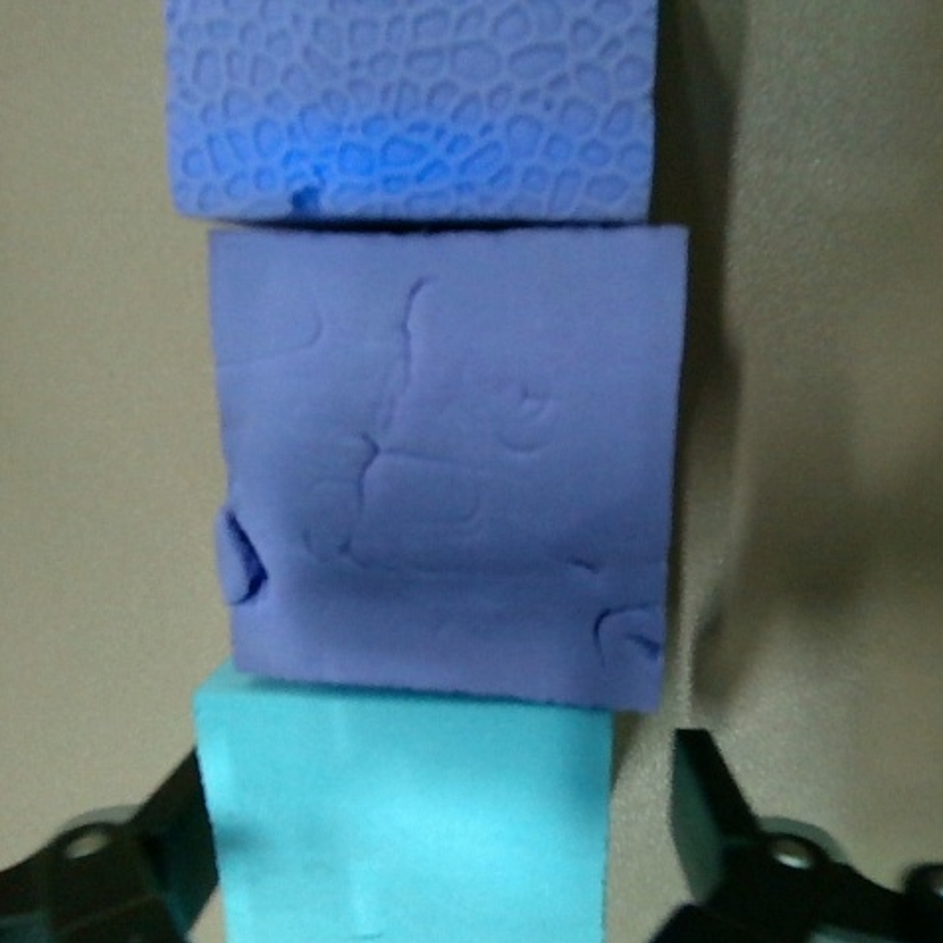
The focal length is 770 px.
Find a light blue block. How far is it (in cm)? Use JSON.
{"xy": [408, 821], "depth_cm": 11.0}
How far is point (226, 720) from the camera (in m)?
0.109
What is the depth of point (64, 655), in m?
0.175
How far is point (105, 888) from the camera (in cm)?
9.5
